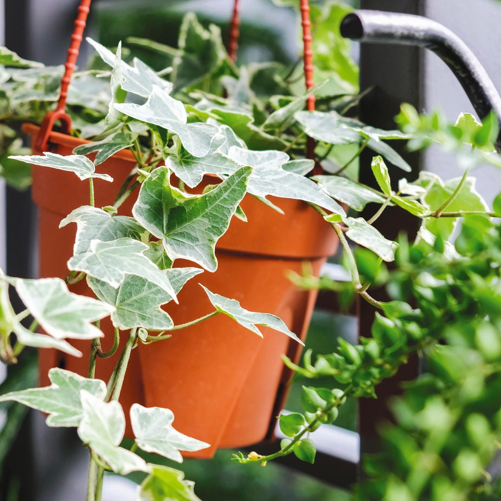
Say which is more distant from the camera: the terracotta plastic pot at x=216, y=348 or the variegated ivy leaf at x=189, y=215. the terracotta plastic pot
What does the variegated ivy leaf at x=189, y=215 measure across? 44 mm
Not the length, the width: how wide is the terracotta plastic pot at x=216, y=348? 145 mm
